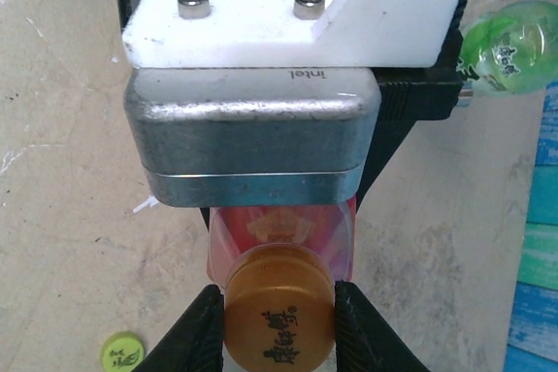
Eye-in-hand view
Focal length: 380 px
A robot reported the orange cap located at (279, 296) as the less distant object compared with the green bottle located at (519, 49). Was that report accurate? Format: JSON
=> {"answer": "yes"}
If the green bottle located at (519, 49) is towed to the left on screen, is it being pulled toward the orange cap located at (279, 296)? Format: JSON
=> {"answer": "yes"}
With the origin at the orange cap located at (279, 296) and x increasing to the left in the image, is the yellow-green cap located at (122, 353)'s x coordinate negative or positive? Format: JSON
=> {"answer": "positive"}
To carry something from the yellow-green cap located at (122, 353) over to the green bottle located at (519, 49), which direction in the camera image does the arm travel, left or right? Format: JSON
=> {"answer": "right"}
